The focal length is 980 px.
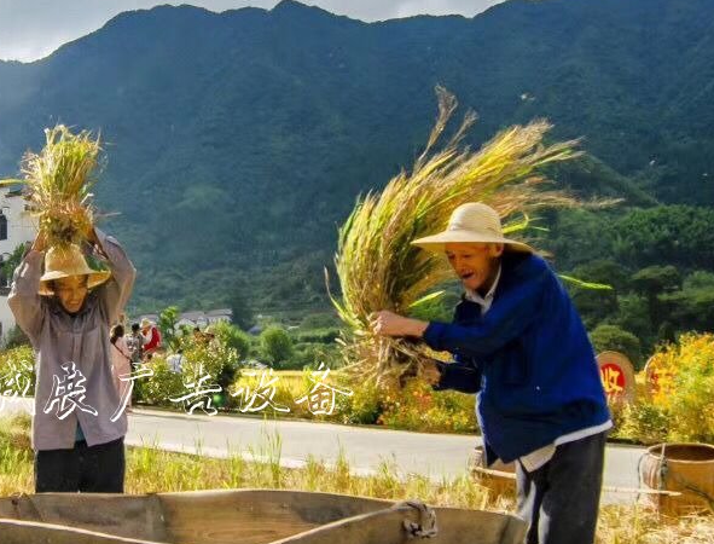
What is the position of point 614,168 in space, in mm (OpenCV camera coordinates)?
(16711, -6597, 71972)

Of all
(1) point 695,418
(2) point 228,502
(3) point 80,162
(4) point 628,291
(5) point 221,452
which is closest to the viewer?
(2) point 228,502

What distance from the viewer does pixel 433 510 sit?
2.62 meters

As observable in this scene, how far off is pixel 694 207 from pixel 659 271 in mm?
15929

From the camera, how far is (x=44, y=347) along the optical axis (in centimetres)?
374

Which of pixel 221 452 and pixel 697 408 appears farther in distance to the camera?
pixel 697 408

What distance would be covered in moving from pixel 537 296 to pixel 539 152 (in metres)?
1.51

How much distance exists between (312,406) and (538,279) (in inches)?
520

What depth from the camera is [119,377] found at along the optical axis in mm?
3867

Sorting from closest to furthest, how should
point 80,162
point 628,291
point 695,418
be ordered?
1. point 80,162
2. point 695,418
3. point 628,291

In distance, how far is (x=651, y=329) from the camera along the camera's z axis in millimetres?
43076

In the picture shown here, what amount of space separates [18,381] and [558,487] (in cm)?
1760

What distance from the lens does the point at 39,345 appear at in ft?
12.4

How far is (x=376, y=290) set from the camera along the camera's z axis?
4359 mm

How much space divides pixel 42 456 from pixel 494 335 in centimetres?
178

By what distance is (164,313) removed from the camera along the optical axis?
2649cm

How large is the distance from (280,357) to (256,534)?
31.6 m

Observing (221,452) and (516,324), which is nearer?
(516,324)

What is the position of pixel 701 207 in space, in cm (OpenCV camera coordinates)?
(1969, -345, 6374)

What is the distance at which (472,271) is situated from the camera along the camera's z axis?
3629mm

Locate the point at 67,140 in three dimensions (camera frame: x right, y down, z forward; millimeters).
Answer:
(-1346, -614, 4479)

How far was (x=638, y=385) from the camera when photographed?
14.9 metres

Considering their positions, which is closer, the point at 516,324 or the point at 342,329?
the point at 516,324
